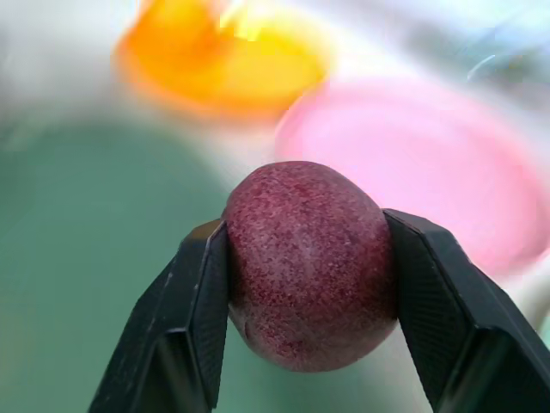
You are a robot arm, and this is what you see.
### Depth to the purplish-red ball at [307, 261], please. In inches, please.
Roughly 3 in from the viewpoint.

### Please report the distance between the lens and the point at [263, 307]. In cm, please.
Its depth is about 8 cm.

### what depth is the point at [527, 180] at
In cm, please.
25 cm.

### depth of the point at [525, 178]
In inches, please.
10 in or so.

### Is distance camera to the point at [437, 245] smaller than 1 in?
No.

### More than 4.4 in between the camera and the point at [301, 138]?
Yes.

